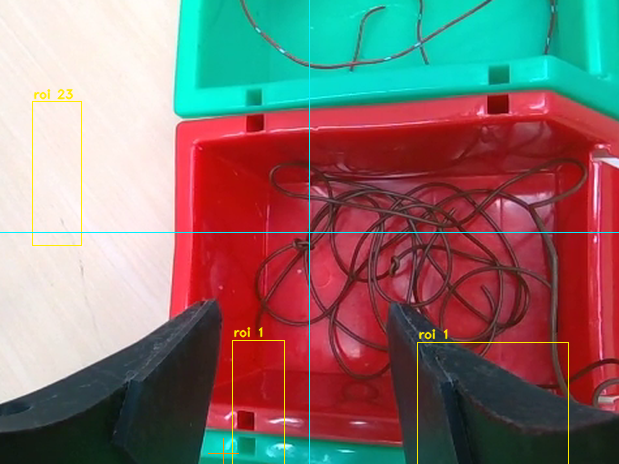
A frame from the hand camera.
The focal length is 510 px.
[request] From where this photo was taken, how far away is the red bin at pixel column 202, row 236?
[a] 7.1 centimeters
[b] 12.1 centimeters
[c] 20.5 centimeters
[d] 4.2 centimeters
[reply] c
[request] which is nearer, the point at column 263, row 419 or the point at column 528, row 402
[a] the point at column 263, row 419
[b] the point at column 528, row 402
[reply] b
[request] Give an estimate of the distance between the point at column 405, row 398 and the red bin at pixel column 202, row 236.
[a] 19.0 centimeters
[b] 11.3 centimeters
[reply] b
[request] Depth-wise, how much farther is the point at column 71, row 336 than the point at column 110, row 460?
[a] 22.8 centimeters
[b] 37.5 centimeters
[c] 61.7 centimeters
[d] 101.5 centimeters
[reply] a
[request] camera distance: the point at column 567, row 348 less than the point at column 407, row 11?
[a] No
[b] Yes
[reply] b
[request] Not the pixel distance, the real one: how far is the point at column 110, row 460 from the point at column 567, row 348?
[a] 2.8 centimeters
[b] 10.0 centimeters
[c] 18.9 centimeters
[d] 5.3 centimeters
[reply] c
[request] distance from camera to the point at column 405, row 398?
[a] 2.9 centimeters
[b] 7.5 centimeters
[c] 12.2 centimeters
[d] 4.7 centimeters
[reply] c
